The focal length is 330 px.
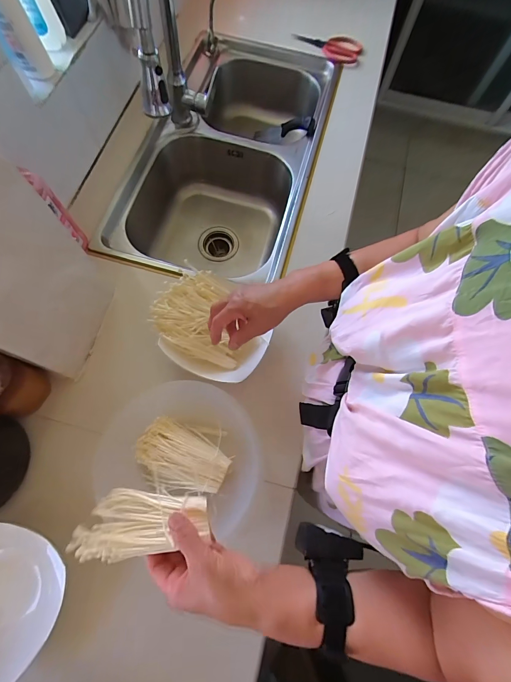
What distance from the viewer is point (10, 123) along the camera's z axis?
0.619 m

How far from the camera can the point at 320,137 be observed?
834mm

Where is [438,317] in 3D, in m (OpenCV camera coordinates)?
(0.143, -0.019, 0.257)

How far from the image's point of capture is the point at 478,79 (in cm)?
162.9

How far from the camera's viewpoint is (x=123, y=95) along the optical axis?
76.6 centimetres

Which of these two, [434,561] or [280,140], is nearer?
[434,561]

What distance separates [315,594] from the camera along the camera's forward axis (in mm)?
324

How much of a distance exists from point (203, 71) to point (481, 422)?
1.140m

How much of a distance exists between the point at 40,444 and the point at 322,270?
0.533m

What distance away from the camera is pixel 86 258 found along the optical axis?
53.7 centimetres

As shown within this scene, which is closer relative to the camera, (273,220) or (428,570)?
(428,570)

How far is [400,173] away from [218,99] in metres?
1.144

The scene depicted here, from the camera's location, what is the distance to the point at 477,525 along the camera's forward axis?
0.654 feet

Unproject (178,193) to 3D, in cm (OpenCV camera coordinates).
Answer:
(-21.4, -41.2, 91.5)

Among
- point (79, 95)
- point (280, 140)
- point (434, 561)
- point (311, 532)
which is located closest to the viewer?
point (434, 561)

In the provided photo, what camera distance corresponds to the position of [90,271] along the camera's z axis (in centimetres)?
55.3

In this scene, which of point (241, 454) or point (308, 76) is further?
point (308, 76)

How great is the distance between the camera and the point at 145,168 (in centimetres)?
78.5

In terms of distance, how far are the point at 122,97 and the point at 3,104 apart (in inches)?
10.49

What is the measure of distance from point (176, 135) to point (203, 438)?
2.438ft

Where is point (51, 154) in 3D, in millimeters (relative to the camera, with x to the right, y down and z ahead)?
(-431, -394, 694)

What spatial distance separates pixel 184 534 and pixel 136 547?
0.056 meters

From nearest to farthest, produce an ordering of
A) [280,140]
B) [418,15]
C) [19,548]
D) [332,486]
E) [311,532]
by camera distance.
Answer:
[332,486] < [311,532] < [19,548] < [280,140] < [418,15]
